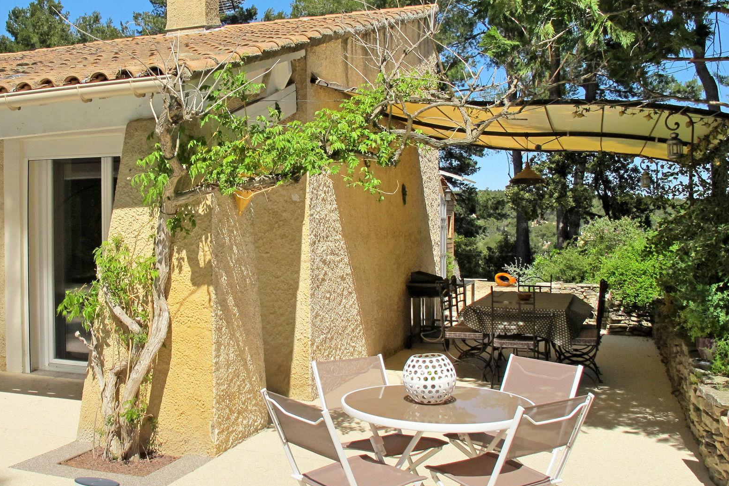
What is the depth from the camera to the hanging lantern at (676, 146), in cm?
884.4
